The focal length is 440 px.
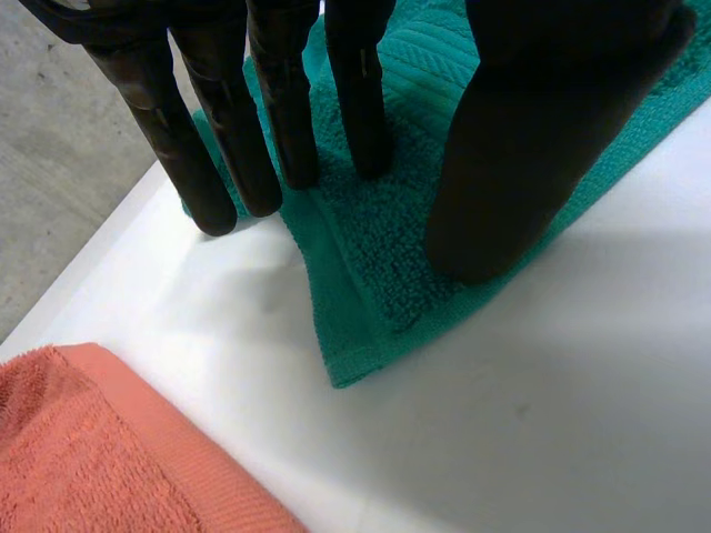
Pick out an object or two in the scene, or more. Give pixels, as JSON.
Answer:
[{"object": "towel", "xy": [389, 267]}]

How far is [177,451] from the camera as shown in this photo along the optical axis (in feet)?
0.437

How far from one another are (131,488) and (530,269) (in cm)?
13.4

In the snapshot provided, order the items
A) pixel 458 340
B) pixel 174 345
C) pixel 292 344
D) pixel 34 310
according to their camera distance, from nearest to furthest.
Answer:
1. pixel 458 340
2. pixel 292 344
3. pixel 174 345
4. pixel 34 310

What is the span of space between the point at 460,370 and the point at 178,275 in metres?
0.184

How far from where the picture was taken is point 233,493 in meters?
0.108

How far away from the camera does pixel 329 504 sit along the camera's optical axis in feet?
0.311

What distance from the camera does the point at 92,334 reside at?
0.857ft

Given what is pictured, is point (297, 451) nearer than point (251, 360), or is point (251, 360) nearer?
point (297, 451)

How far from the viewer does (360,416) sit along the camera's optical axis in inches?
4.15

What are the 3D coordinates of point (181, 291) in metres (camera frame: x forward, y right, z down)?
(0.220, -0.088, 0.011)

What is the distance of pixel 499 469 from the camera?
0.080 m

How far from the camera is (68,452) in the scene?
0.569 feet

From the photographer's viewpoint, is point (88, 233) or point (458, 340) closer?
point (458, 340)

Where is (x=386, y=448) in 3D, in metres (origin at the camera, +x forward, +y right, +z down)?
(0.096, 0.006, 0.039)

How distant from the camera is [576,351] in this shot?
0.286 ft
